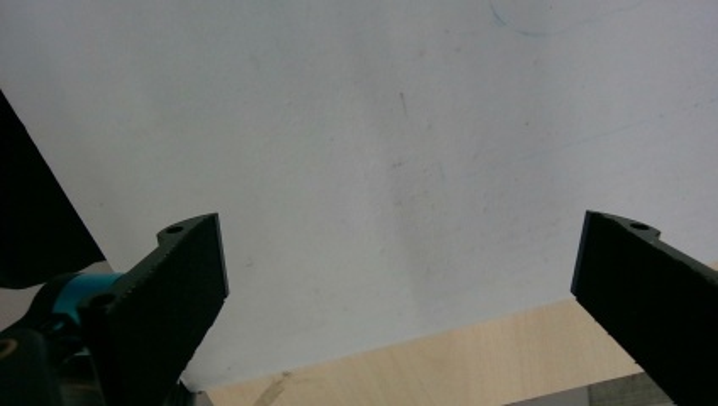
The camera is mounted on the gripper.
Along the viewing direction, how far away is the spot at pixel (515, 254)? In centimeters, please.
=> Roughly 27.2cm.
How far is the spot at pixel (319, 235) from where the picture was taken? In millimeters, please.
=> Estimated at 265mm.
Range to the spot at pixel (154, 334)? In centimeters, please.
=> Roughly 6.8cm.
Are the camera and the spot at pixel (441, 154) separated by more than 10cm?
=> Yes.
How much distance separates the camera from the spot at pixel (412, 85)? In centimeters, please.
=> Approximately 23.0cm.
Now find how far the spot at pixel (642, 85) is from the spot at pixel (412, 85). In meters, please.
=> Estimated: 0.147m.
